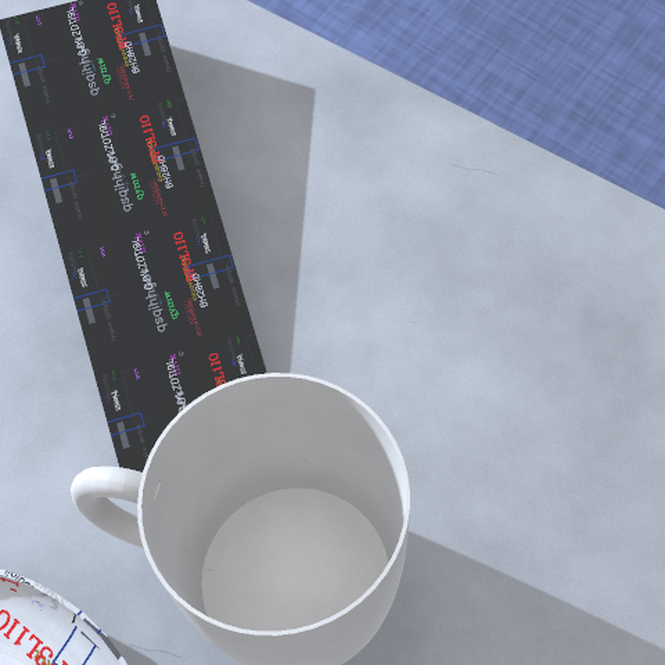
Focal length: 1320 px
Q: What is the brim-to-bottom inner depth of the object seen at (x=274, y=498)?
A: About 102mm
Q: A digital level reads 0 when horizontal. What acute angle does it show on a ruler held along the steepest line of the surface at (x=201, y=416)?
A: About 90°
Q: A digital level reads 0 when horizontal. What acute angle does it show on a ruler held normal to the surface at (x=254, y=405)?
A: About 0°
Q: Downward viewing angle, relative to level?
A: About 66°
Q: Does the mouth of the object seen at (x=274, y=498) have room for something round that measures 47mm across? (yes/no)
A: Yes
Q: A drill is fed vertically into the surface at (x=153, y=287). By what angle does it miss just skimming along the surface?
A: About 78°
